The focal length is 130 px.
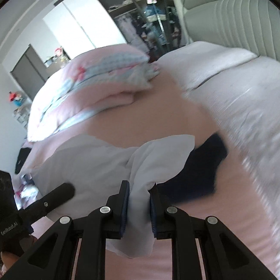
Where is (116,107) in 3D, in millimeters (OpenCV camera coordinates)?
(-118, -160, 635)

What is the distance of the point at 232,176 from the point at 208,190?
6.0 centimetres

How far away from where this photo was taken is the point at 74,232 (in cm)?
5.7

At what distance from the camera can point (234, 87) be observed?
0.29m

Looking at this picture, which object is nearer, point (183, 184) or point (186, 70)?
point (183, 184)

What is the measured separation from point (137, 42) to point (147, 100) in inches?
55.57

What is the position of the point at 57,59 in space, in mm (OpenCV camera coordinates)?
(-1263, -1287, 1483)

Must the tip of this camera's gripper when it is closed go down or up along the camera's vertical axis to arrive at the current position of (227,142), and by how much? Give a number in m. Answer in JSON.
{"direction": "up", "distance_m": 0.044}

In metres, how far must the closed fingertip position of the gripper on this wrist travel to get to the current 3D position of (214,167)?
0.16

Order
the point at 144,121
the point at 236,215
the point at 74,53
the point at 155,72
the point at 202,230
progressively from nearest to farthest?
the point at 202,230 < the point at 236,215 < the point at 144,121 < the point at 155,72 < the point at 74,53

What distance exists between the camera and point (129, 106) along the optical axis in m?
0.58

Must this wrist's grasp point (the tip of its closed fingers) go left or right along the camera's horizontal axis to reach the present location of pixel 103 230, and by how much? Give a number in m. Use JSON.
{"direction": "left", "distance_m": 0.021}

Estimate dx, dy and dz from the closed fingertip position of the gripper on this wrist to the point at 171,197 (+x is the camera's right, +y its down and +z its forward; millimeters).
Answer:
(56, 57, 93)

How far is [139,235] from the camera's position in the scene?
3.45 inches

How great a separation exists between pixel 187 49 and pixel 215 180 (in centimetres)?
86.0

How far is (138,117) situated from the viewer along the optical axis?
18.87 inches

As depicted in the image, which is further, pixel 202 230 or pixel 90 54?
pixel 90 54

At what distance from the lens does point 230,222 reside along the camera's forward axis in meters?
0.15

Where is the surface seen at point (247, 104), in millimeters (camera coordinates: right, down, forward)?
(262, -93, 235)

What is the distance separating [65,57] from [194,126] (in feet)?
6.65

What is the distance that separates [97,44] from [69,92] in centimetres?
125.6

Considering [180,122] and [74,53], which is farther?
[74,53]

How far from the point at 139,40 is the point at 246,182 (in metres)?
1.85

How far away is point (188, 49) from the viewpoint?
68.3cm

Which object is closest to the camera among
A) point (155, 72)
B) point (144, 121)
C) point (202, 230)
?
point (202, 230)

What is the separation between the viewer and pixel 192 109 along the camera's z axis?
1.241ft

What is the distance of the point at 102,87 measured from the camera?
1.756ft
